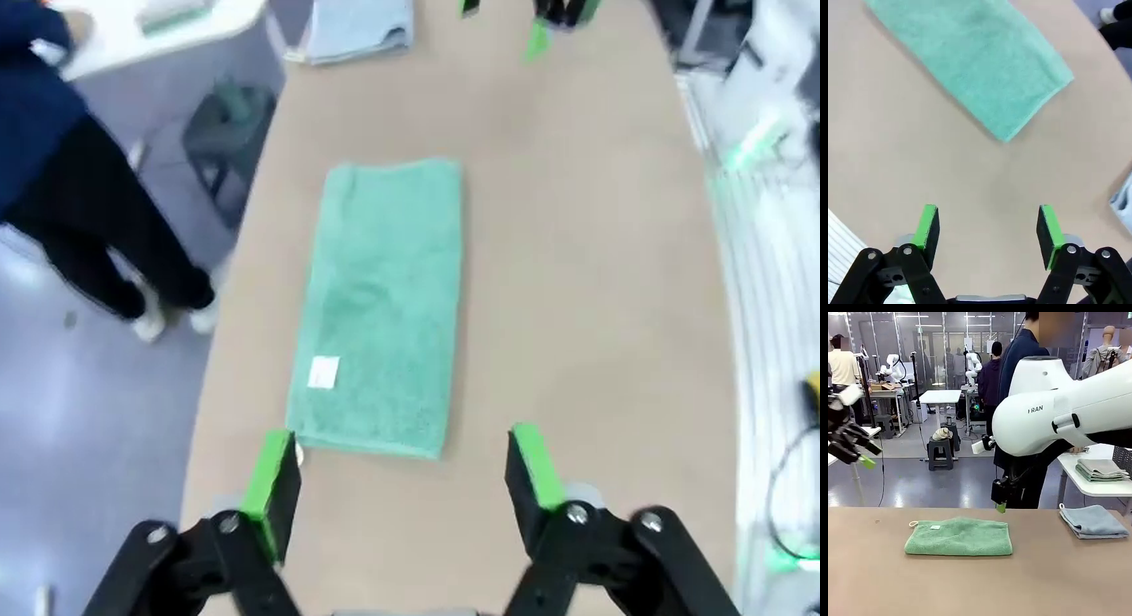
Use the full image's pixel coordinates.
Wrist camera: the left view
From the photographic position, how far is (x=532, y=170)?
1.855ft

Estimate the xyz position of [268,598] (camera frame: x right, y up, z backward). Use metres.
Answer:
(-0.027, -0.055, -0.077)

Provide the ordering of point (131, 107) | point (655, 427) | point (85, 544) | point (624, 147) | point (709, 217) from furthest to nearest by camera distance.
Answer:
point (131, 107)
point (85, 544)
point (624, 147)
point (709, 217)
point (655, 427)

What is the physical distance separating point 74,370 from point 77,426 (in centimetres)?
23.0

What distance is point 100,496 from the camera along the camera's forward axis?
4.483ft

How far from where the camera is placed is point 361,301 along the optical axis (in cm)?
52.7

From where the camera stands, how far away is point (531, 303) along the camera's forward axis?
505mm

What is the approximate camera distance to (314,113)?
0.647 meters

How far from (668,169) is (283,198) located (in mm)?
496

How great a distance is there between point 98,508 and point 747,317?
1893 mm

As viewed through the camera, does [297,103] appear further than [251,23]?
No

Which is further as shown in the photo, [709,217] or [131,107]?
[131,107]

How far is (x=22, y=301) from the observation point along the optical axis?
174.9cm

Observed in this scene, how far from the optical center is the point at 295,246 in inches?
22.32

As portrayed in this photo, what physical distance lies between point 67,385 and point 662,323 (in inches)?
76.84

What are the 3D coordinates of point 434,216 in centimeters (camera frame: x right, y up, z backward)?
(2.9, 10.7, -55.5)

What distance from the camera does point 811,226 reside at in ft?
2.093
